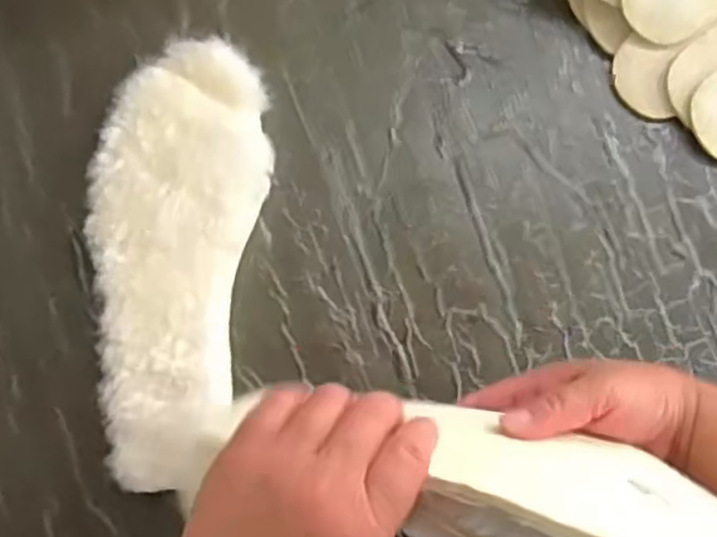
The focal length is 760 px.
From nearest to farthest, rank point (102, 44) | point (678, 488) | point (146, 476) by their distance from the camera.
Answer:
point (678, 488)
point (146, 476)
point (102, 44)

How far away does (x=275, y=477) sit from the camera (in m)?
0.314

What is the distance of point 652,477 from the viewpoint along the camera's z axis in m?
0.340

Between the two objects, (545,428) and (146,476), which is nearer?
(545,428)

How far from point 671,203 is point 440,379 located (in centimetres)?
19.8

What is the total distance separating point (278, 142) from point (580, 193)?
203 millimetres

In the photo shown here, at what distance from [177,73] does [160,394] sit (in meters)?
0.200

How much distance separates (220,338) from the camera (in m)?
0.499

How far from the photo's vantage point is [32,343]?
0.520 meters

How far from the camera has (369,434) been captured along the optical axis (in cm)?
32.3

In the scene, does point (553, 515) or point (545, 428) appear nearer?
point (553, 515)

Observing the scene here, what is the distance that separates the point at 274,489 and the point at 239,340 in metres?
0.202

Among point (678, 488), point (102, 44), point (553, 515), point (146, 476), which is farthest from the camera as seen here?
point (102, 44)

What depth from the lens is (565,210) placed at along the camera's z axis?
49.6 cm

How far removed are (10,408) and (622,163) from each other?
42.0 centimetres

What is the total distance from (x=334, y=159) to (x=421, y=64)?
8.8 cm

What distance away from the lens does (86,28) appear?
0.552 meters

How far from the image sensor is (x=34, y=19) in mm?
556

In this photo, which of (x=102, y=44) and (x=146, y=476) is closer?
(x=146, y=476)

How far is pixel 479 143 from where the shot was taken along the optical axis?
0.509 meters

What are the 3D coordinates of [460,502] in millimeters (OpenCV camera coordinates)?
(43, 98, 309)

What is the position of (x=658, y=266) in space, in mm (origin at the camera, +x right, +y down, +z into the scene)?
(203, -2, 482)

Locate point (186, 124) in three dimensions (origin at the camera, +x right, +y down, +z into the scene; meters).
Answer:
(-0.101, -0.088, 0.508)
